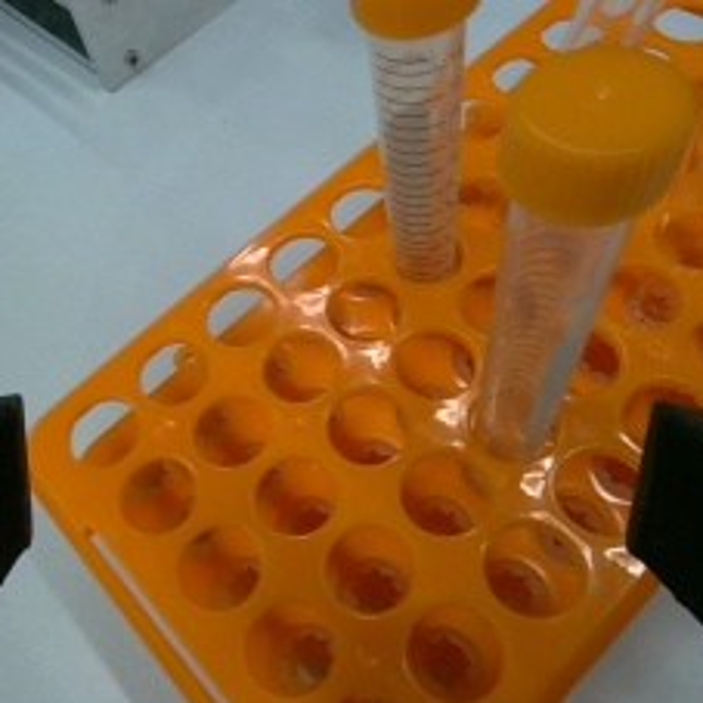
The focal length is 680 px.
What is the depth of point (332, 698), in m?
0.127
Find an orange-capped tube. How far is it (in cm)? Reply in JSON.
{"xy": [422, 230], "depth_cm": 15.2}
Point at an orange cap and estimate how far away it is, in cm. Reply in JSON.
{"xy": [605, 100], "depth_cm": 7.8}
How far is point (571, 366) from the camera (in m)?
0.118
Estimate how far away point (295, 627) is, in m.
0.137
